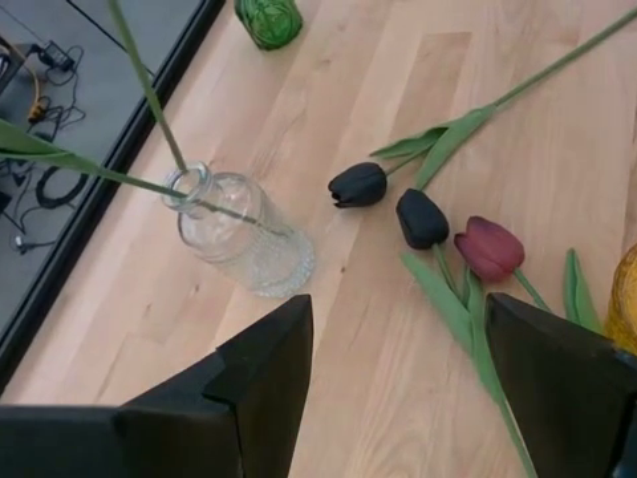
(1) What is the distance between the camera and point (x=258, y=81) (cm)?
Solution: 50.2 centimeters
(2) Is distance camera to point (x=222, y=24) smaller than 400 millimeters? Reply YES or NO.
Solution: NO
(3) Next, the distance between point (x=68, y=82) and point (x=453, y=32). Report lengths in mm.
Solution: 2593 millimeters
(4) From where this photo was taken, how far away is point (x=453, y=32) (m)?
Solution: 0.428 meters
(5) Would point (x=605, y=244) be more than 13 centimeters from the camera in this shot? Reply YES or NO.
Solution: YES
